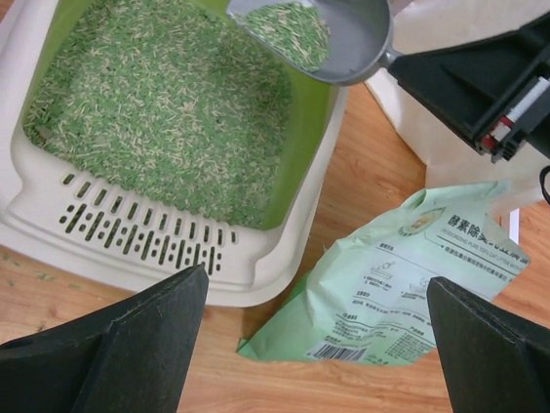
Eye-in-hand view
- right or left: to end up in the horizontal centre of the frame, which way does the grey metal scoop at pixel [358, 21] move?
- left
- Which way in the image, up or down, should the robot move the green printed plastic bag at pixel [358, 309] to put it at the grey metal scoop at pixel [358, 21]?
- up
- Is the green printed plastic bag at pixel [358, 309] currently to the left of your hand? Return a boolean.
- false
